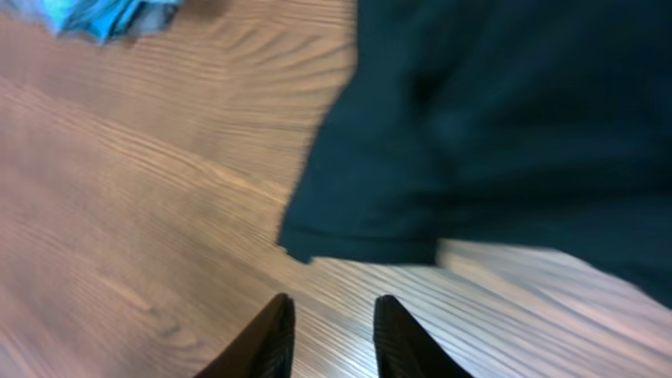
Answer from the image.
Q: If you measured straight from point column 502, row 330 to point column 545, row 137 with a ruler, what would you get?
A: Straight line: 11.8 centimeters.
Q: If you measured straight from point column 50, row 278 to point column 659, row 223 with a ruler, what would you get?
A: Straight line: 60.2 centimeters.
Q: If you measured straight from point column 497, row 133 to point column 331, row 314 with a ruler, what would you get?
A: Straight line: 17.1 centimeters.
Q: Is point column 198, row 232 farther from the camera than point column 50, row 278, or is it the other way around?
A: Point column 50, row 278, it's more distant.
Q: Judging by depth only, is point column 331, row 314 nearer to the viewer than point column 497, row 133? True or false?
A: False
